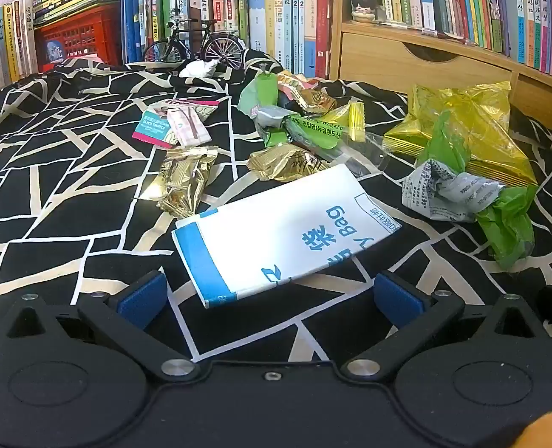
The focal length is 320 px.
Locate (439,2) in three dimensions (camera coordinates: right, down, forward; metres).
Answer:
(0.236, -0.309, 0.326)

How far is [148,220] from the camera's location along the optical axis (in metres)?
0.188

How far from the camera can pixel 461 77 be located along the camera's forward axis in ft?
1.071

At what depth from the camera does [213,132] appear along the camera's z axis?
0.279m

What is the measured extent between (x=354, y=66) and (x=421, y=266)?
1.025 feet

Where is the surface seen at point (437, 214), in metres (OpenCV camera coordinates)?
(0.099, -0.005, 0.179)

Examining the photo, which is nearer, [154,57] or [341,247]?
[341,247]

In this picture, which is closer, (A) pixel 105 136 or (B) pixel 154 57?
(A) pixel 105 136

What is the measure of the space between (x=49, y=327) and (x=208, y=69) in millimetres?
404

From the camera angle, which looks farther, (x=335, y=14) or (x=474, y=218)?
(x=335, y=14)

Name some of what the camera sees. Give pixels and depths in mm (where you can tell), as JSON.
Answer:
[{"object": "white-and-blue paper bag", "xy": [283, 229], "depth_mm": 181}, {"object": "yellow foil bag", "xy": [462, 122]}, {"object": "pink card packet", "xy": [185, 125], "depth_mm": 255}, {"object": "black patterned cloth", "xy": [41, 203], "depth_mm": 200}, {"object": "crumpled green wrapper", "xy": [500, 220], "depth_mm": 155}, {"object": "gold foil wrapper", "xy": [185, 182], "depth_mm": 182}]

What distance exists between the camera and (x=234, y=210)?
177mm

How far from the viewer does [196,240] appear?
0.546 ft

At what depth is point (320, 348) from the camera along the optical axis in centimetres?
13.0

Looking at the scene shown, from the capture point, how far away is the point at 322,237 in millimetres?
178

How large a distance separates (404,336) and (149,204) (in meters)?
0.176

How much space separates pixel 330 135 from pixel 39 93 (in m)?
0.441

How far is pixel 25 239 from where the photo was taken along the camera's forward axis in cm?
17.0
